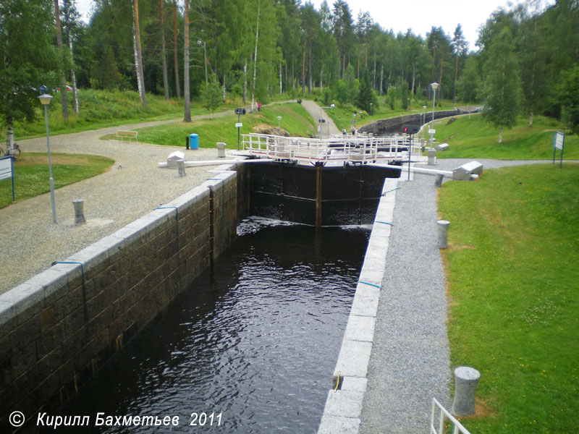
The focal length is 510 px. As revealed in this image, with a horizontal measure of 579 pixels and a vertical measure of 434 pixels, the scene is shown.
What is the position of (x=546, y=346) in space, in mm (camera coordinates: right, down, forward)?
(4385, 2220, 8711)

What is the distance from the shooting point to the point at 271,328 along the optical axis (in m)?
13.5

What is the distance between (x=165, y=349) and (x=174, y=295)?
3.02 m

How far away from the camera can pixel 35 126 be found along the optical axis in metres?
31.9

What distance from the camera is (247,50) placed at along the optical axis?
161ft

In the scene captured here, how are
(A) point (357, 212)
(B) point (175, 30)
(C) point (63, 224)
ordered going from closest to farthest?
(C) point (63, 224) < (A) point (357, 212) < (B) point (175, 30)

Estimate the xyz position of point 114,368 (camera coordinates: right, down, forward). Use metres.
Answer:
(-3.97, 3.44, 11.57)

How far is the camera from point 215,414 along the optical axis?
33.1 feet

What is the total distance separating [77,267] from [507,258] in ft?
33.2

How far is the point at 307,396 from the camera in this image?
10.6m

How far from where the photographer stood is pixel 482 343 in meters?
8.74

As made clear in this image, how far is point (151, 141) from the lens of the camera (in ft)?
98.3

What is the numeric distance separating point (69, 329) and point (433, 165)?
61.6 ft

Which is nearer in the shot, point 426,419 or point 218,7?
point 426,419

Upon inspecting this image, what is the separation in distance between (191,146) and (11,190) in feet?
39.6

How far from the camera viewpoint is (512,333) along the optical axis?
9156 mm

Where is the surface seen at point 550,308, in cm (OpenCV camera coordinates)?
(519, 182, 1013)

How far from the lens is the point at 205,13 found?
50.2 metres

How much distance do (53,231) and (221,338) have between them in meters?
5.29

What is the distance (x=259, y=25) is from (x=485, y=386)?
50000mm

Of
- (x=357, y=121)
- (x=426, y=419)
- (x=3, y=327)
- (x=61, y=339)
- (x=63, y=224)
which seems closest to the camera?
(x=426, y=419)

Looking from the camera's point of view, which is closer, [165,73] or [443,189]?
[443,189]

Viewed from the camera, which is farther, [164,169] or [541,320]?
[164,169]
